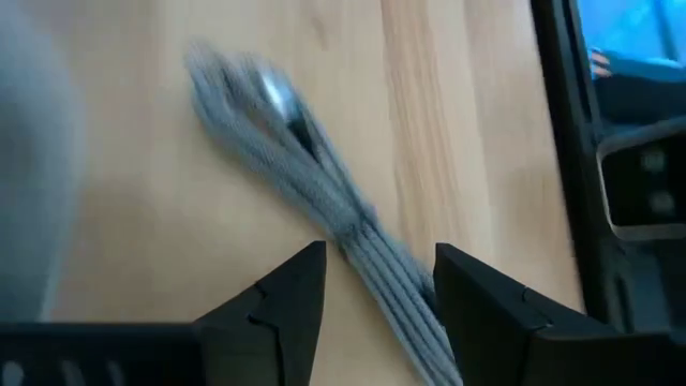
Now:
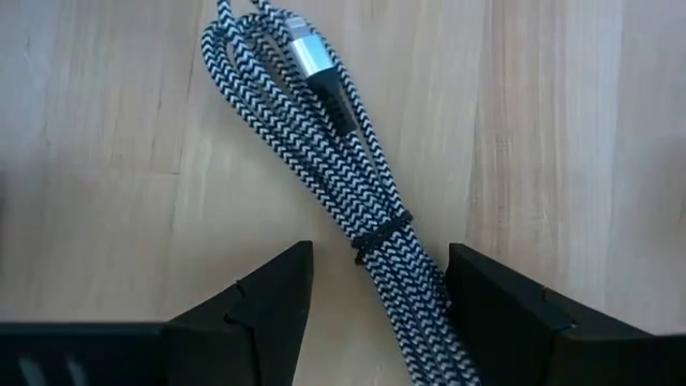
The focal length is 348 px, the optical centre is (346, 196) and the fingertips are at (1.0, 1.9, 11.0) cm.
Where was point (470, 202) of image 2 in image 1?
[400, 215]
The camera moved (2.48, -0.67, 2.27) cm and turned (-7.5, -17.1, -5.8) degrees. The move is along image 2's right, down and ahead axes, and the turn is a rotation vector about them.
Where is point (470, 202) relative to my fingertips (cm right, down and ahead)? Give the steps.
Same point in image 1: (400, 215)
Lens distortion: small
Corrected for the turn = (400, 215) rotated by (7.5, 17.1, 5.8) degrees = (515, 180)
Parallax in x = 515 - 470 = 45 px
Pixels from centre = 515 - 346 = 169 px
Depth = (focal length * move right - pixels from centre * move ahead) / parallax = (348 * 2.48 - 169 * 2.27) / 45 = (863.04 - 383.63) / 45 = 479.41 / 45 = 10.7 cm
Right of the camera = (x - centre x) * depth / focal length = (470 - 346) * 10.7 / 348 = 3.8 cm
Down from the camera = (y - centre y) * depth / focal length = (202 - 196) * 10.7 / 348 = 0.2 cm
From the fingertips = (right, down, depth) - fingertips = (3.8, 0.2, 10.7) - (1.0, 1.9, 11.0) = (2.8, -1.7, -0.3) cm
Between the fingers? maybe
